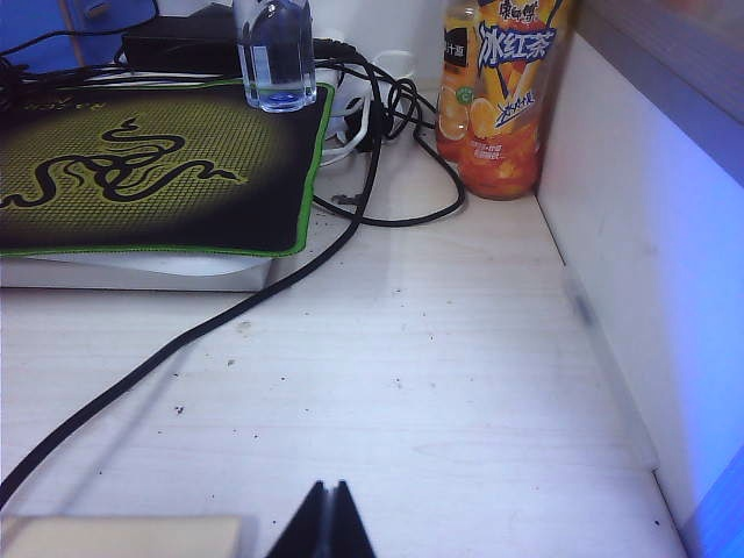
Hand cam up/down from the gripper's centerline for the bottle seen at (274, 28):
up
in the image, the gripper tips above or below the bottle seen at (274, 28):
below
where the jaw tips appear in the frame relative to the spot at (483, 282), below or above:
below
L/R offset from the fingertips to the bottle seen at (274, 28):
left by 7.2 centimeters
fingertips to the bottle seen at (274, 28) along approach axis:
34.8 centimeters
